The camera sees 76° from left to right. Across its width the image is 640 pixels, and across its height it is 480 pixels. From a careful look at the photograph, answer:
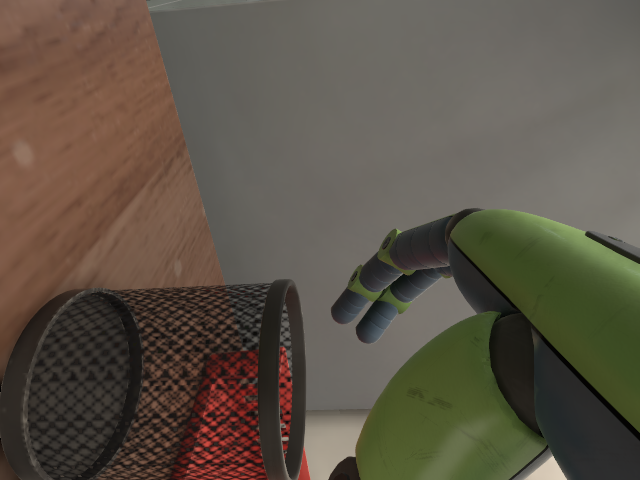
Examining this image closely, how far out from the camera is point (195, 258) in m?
0.328

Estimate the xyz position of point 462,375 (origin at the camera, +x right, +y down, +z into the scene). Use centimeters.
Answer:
(2.6, 2.5, 7.5)

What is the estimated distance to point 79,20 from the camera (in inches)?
7.75

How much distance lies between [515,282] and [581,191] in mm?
464

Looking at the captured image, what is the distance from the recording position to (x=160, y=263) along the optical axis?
10.53 inches

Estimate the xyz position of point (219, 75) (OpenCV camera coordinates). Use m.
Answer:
(-0.099, -0.163, 0.404)

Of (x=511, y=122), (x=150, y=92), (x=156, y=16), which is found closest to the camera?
(x=150, y=92)

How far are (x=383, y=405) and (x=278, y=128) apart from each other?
381 mm

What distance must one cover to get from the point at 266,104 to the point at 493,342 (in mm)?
387

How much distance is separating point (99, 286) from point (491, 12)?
1.261 feet

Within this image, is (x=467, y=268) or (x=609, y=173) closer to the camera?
(x=467, y=268)

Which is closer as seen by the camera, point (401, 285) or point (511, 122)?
point (401, 285)

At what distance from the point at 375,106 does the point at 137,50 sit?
0.237m

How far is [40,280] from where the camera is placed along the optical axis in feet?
0.537

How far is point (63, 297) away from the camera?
16.8 cm

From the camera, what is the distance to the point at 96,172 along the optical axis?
0.204 metres

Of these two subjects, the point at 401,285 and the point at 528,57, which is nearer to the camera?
the point at 401,285

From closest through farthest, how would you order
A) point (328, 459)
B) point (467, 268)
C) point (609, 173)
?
point (467, 268)
point (609, 173)
point (328, 459)

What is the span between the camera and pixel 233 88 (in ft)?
1.347

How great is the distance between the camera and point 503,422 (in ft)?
0.232

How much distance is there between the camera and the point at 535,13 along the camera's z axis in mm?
366

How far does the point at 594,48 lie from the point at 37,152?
1.479 ft

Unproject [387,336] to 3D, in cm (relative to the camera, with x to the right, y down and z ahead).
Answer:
(10.0, 14.3, 60.4)
